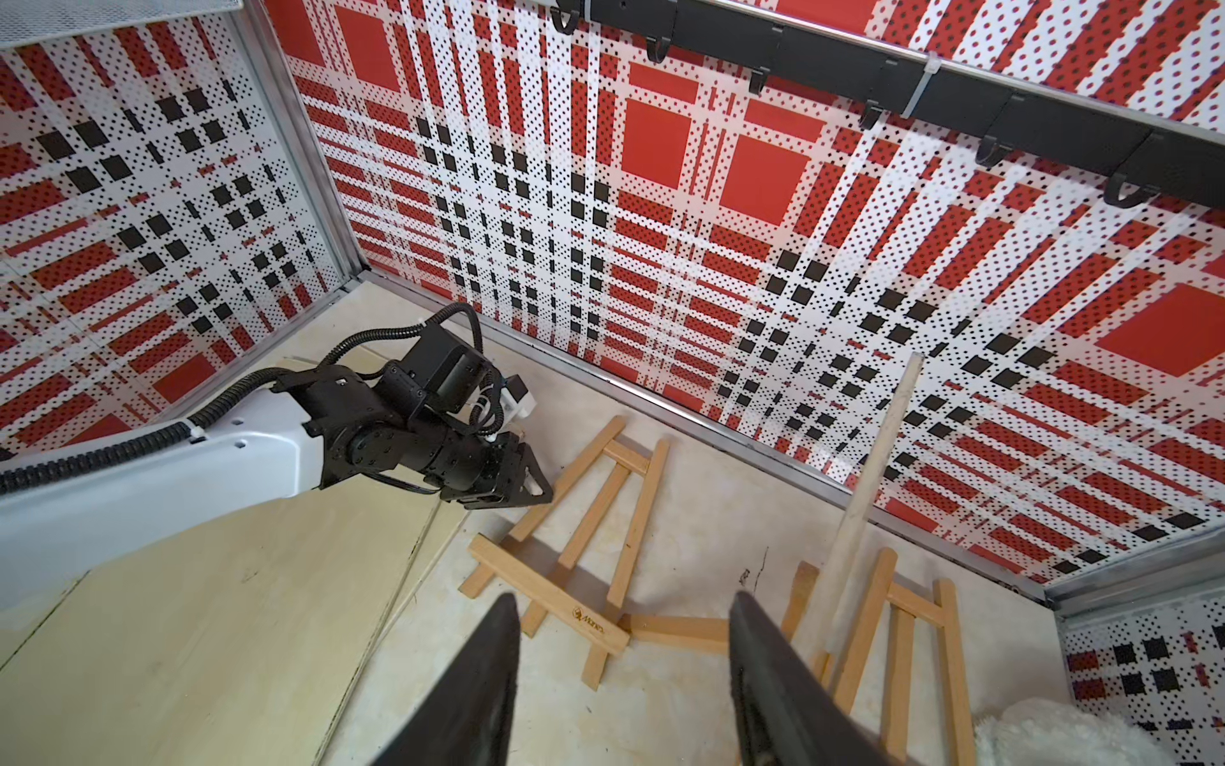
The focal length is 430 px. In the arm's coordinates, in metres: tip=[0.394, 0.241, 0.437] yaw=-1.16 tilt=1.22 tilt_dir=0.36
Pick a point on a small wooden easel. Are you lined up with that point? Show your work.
Small wooden easel: pixel (542, 588)
Going straight down, the gripper lands at: (557, 760)
Offset right in the image ≈ -0.029 m
Offset up in the image ≈ 0.125 m
Image right, in the arm's axes = (cos(yaw), sin(yaw)) = (cos(-1.16), sin(-1.16)) = (0.399, -0.917)
Image up, in the arm's axes = (-sin(yaw), cos(yaw)) = (0.917, 0.399)
Move = offset right · image right + offset up · image up = -0.029 · (0.399, -0.917) + 0.125 · (0.917, 0.399) = (0.103, 0.076) m
Target = tip + move = (0.394, 0.241) + (0.103, 0.076) = (0.497, 0.317) m
Distance to move = √(0.103² + 0.076²) = 0.128 m
Lined up (within 0.02 m)? 0.128 ≥ 0.02, so no
